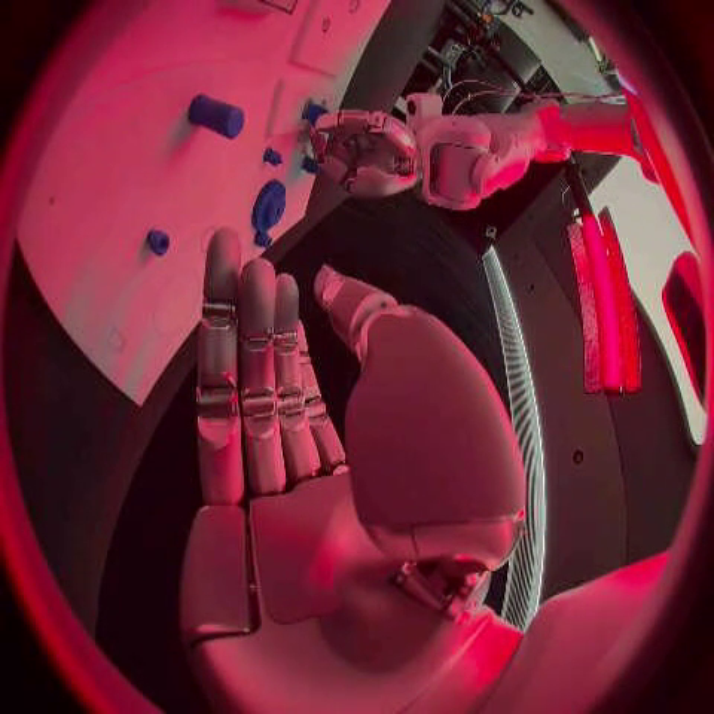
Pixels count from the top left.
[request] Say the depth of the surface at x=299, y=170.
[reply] ~0.254 meters.
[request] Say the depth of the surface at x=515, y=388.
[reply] ~1.224 meters.
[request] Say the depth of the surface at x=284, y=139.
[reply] ~0.177 meters.
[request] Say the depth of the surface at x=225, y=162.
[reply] ~0.124 meters.
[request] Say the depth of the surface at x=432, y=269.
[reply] ~1.425 meters.
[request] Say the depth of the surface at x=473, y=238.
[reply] ~2.143 meters.
